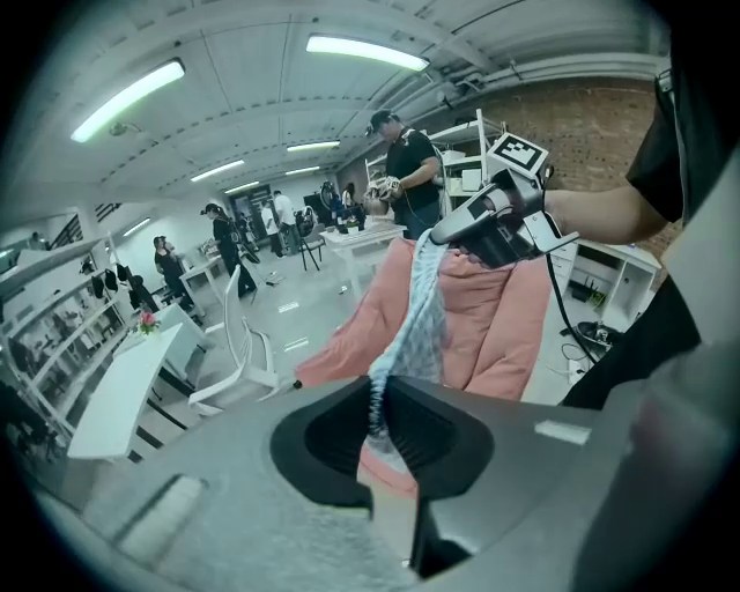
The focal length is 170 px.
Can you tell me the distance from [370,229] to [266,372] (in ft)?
4.307

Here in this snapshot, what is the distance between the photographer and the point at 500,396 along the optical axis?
341 millimetres

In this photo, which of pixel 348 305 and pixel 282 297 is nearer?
pixel 348 305

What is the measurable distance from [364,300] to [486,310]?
1.546 feet

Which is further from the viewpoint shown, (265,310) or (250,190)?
(250,190)

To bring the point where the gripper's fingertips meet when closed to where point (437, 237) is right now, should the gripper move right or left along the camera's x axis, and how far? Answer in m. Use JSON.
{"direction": "right", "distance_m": 0.070}

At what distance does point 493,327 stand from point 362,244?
105.5cm

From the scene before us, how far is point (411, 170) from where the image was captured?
1.246 metres

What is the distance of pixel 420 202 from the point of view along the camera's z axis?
132.1 centimetres

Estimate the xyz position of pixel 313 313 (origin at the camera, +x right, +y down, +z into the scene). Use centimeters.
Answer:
(-68.8, 28.2, 191.4)

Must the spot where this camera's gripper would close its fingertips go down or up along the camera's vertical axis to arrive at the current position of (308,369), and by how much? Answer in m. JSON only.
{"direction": "down", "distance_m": 0.222}

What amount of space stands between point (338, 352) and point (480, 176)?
233.9cm

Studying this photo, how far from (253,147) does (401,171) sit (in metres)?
3.899

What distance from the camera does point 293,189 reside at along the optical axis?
4646 millimetres

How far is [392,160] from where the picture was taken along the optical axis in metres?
1.339

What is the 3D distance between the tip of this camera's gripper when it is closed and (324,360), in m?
0.533

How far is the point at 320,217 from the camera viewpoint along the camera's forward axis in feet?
16.530

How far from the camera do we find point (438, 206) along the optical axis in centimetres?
133.0

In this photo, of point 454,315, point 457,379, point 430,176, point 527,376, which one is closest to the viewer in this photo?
point 527,376

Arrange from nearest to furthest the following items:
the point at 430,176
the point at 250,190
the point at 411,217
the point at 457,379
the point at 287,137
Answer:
the point at 457,379 < the point at 430,176 < the point at 411,217 < the point at 287,137 < the point at 250,190

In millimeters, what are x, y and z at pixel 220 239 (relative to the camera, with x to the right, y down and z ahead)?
(-2358, -757, 2104)

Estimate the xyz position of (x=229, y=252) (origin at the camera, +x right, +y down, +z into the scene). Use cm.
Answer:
(-229.0, -58.0, 226.3)

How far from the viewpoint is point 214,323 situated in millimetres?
1967

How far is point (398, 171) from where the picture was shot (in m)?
1.319

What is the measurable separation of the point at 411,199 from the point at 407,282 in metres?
0.942

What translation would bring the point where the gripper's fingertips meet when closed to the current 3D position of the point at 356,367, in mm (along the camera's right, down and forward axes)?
(-74, 242, 514)

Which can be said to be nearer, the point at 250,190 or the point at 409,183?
the point at 409,183
